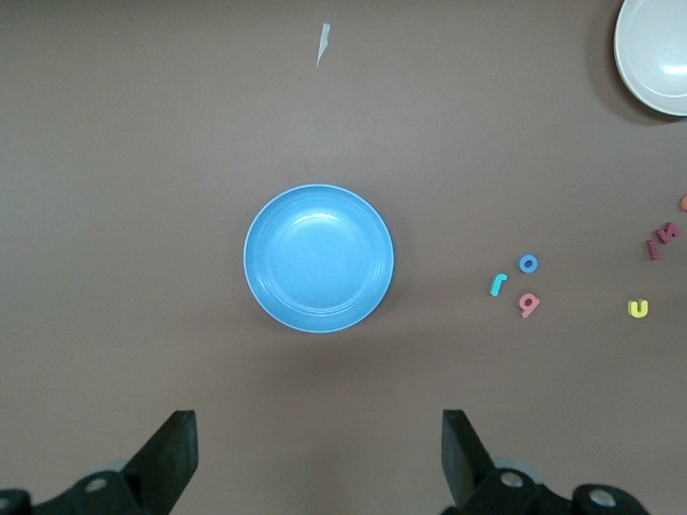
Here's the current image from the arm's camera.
How far in front of the tool tip does the blue plate at (318,251) sit along the gripper's pointing direction, ignoring sideways offset?

40.7cm

L/R offset to the blue plate at (318,251) from the tips?

left by 2.9cm

